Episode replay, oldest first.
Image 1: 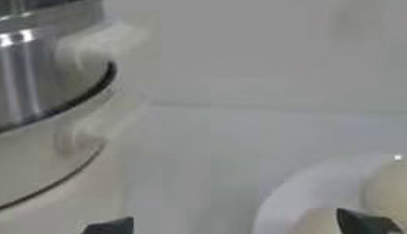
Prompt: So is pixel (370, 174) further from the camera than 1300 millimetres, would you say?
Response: No

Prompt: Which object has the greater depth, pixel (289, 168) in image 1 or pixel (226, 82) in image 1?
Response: I think pixel (226, 82) in image 1.

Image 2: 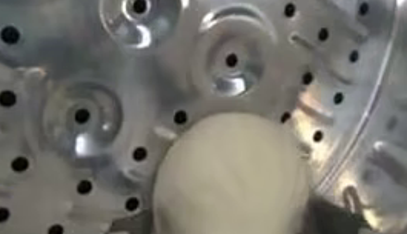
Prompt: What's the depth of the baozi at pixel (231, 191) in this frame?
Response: I'd say 230 millimetres.

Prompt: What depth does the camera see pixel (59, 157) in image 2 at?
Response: I'd say 231 millimetres.

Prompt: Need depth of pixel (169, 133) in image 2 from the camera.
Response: Its depth is about 228 millimetres.

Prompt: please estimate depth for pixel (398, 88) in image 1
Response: Its depth is about 713 millimetres.

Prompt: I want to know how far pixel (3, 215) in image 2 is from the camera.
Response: Approximately 230 millimetres.

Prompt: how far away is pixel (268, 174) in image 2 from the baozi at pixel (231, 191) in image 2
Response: I'd say 19 millimetres.

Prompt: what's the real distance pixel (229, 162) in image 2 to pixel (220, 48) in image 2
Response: Somewhere around 53 millimetres.

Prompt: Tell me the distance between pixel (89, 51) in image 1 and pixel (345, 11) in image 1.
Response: It's about 446 millimetres.

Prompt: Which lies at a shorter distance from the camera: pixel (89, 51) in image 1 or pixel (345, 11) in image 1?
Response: Pixel (89, 51) in image 1 is nearer.

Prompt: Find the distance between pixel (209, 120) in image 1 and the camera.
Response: I'd say 721 millimetres.

